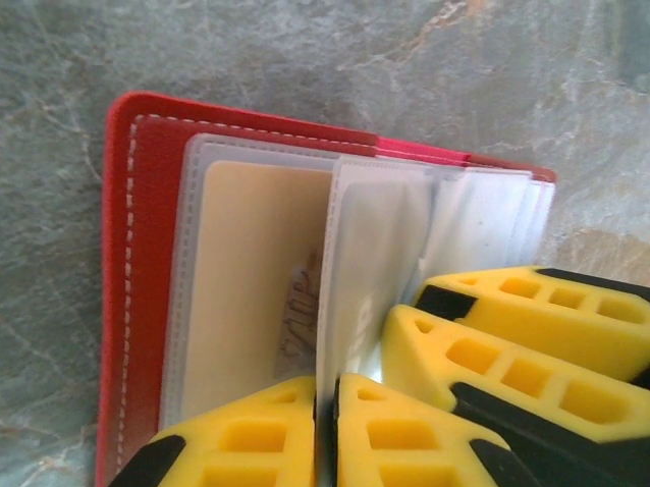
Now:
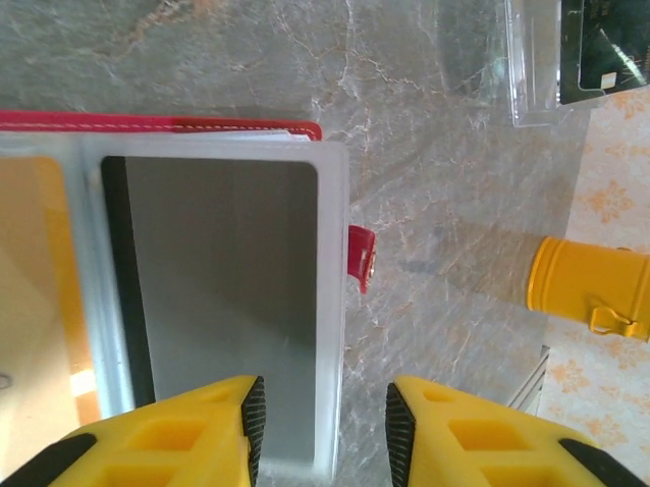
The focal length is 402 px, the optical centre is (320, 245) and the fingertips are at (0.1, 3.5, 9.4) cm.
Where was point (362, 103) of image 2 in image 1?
[576, 108]
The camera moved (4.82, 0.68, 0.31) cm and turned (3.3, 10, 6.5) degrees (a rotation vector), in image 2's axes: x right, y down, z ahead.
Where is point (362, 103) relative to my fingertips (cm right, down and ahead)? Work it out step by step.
In image 1: (576, 108)
Lens distortion: small
Corrected for the turn = (576, 108) rotated by (-3.3, -10, -6.5) degrees = (469, 122)
Shift in x = 469 - 362 = 107 px
Pixels from centre = 469 - 320 = 149 px
Depth = (focal length * move right - pixels from centre * move ahead) / shift = (402 * 4.82 - 149 * 0.31) / 107 = (1937.64 - 46.19) / 107 = 1891.45 / 107 = 17.7 cm
Right of the camera = (x - centre x) * depth / focal length = (362 - 320) * 17.7 / 402 = 1.8 cm
Down from the camera = (y - centre y) * depth / focal length = (103 - 245) * 17.7 / 402 = -6.3 cm
Offset = (right, down, depth) - fingertips = (1.8, -6.3, 17.7) - (0.1, 3.5, 9.4) = (1.7, -9.8, 8.3) cm
Between the fingers? no
